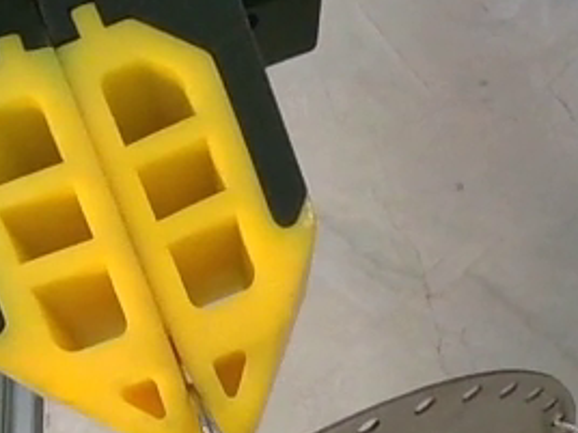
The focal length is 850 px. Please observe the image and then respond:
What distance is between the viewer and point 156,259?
11.2 centimetres

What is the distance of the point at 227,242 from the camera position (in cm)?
11.7

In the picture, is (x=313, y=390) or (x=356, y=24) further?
(x=356, y=24)

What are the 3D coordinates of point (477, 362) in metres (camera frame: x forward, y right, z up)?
(0.300, 0.066, -0.052)

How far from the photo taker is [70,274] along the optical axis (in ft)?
0.36

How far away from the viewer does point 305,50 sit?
178 mm

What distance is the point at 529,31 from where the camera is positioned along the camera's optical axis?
1.319 ft

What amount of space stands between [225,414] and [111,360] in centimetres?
1.7

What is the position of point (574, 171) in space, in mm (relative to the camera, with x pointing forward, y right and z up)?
(348, 114, 18)

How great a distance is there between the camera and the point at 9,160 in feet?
0.37

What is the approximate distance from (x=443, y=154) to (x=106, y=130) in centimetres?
26.7

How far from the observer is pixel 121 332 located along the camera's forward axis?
0.399 feet

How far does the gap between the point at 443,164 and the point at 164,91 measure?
255 millimetres

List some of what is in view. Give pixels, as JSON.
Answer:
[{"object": "keyring", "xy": [423, 421]}]

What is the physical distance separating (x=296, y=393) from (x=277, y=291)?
195 millimetres

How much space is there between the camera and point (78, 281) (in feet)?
0.36

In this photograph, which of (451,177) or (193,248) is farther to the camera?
(451,177)

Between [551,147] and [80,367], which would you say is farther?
[551,147]
